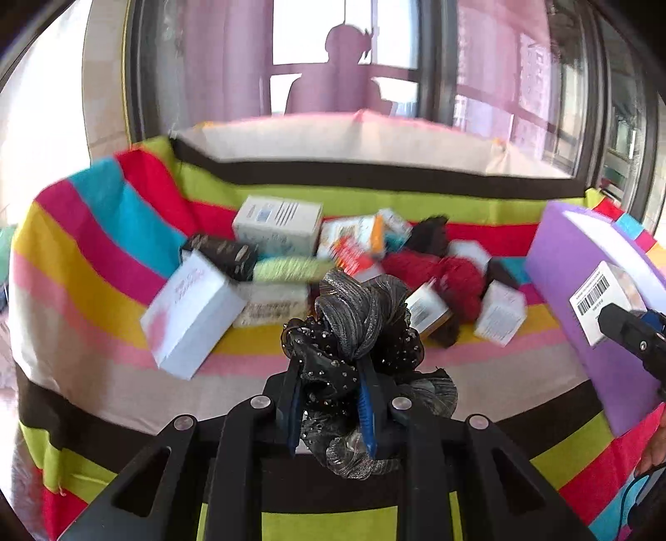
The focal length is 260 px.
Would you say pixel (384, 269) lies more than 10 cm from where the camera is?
yes
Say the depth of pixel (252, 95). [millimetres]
approx. 343 mm
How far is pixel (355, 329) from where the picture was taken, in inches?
approx. 4.0 in
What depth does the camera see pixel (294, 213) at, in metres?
approx. 0.267 m
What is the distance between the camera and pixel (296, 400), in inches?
approx. 3.1 in
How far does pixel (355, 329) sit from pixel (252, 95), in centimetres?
approx. 44.8 cm
